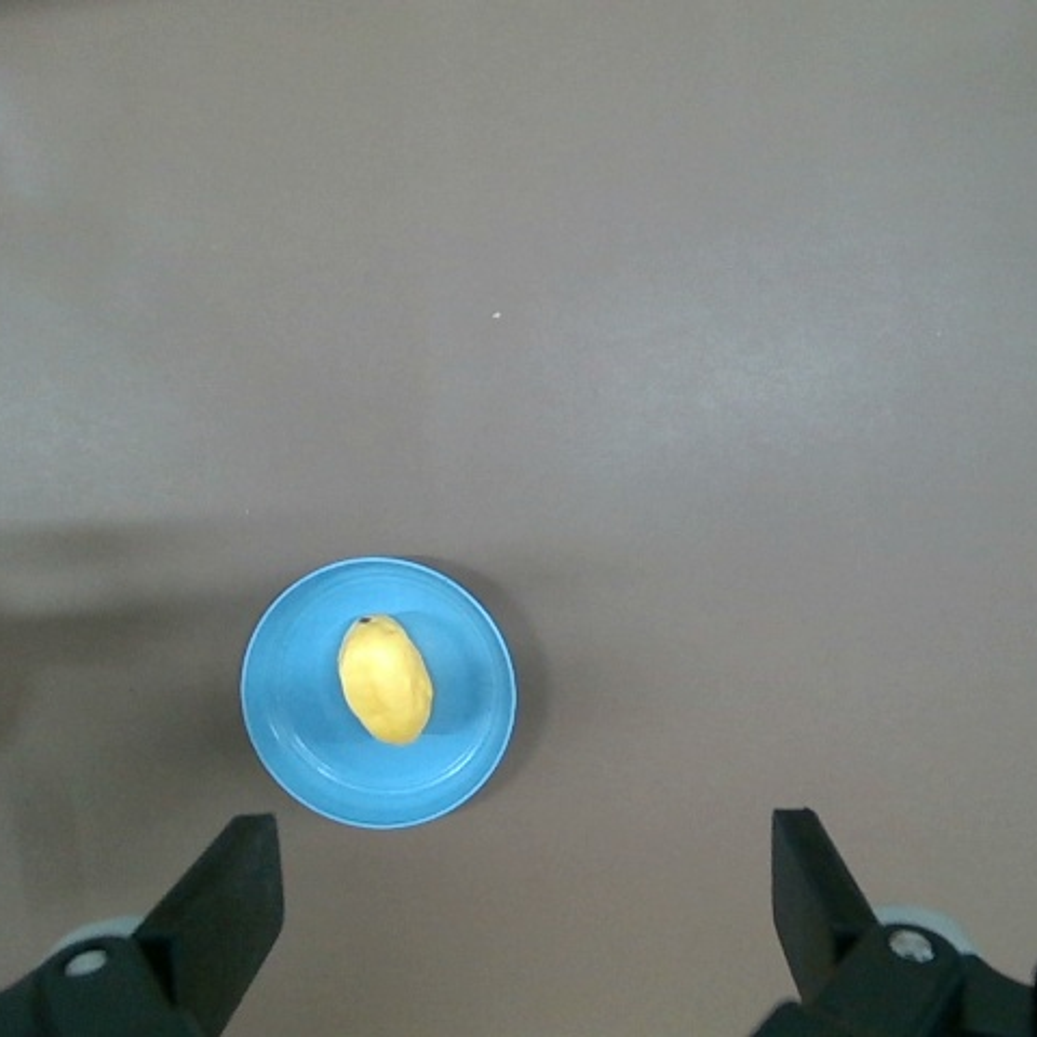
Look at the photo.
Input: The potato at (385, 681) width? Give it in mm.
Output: 57mm, roughly.
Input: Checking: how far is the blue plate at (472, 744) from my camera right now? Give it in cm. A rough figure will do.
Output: 60cm from the camera.
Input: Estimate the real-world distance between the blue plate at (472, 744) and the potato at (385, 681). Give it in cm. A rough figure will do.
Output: approx 9cm
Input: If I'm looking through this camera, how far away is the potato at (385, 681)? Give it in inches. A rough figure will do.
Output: Around 22in.
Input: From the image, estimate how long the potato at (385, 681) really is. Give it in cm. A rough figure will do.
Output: That's around 9cm.
